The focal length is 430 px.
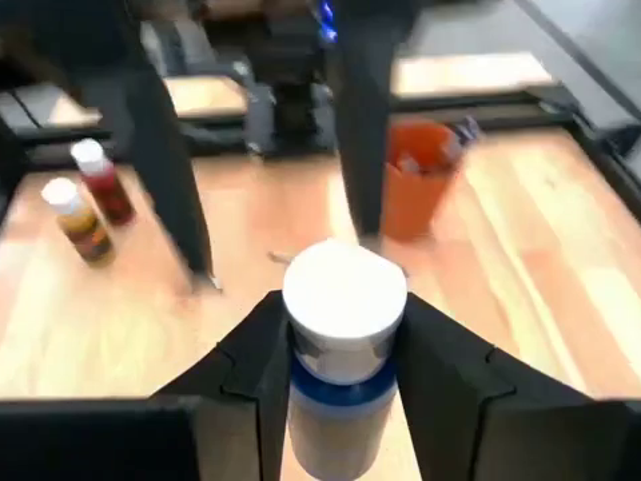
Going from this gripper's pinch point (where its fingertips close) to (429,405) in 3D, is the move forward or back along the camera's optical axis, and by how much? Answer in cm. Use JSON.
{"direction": "back", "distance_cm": 3.0}

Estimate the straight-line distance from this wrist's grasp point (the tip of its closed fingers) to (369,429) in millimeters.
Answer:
32

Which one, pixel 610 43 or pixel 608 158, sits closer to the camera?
pixel 608 158

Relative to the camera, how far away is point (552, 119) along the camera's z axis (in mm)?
579

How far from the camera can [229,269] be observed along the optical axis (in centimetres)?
44.7

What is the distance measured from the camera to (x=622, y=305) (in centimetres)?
42.2

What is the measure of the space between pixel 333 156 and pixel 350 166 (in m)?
0.449

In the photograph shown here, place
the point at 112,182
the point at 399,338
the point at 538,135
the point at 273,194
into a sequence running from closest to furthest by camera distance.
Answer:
1. the point at 399,338
2. the point at 112,182
3. the point at 273,194
4. the point at 538,135

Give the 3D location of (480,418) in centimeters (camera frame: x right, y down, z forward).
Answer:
(2.3, 2.5, 6.2)

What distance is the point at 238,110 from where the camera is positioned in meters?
0.588

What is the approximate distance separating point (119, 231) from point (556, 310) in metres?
0.460

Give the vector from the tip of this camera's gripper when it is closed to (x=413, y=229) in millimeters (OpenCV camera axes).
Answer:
(88, -29, 337)

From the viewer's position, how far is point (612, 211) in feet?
1.625

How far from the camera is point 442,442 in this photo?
7.5 centimetres

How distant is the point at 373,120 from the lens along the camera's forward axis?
0.112 metres

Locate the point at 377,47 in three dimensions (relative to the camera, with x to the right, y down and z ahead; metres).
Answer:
(0.014, -0.049, 0.110)

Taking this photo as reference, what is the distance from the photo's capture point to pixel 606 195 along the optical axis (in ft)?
1.678

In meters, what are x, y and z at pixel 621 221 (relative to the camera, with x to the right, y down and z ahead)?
(0.331, -0.022, 0.487)

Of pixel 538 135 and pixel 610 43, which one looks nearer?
pixel 538 135

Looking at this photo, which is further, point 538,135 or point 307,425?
point 538,135

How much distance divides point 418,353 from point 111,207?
44.8 centimetres

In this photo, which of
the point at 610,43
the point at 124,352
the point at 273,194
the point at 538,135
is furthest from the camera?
the point at 610,43

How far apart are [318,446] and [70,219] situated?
367mm

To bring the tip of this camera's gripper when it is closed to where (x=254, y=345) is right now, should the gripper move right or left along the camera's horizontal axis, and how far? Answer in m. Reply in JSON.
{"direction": "left", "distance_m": 0.018}

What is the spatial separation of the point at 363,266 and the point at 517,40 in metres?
2.805

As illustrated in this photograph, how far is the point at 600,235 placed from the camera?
0.474 m

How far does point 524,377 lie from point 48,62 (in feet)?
0.396
